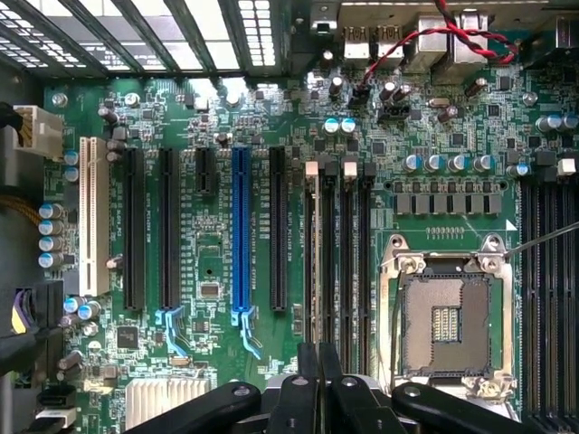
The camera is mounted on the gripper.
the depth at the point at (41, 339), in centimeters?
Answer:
15cm
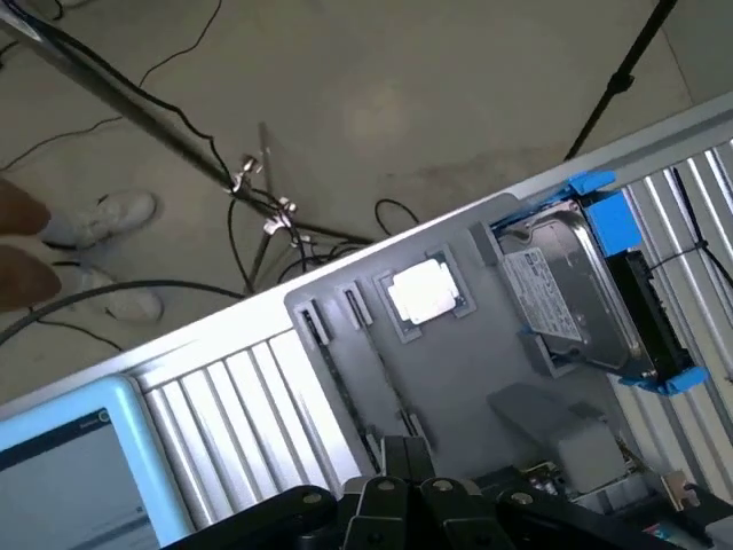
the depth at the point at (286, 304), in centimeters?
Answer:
36cm
